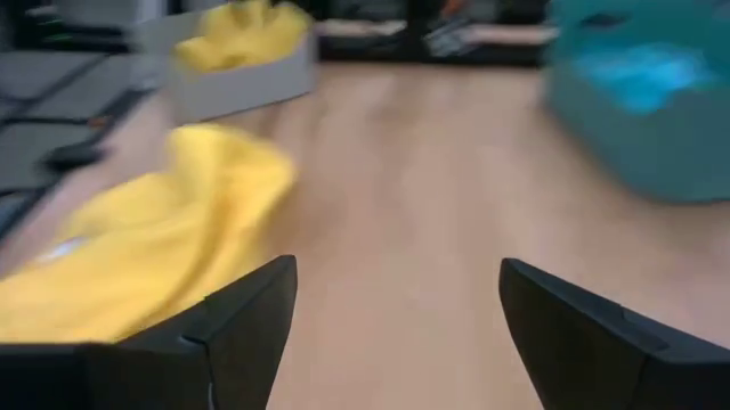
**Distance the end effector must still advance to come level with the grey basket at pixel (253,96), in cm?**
Approximately 35.8 cm.

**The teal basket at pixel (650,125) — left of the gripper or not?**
no

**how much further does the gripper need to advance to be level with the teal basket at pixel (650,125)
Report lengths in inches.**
8.9 in from the fingertips.

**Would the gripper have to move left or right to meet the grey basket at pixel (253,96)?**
Left, that's it.

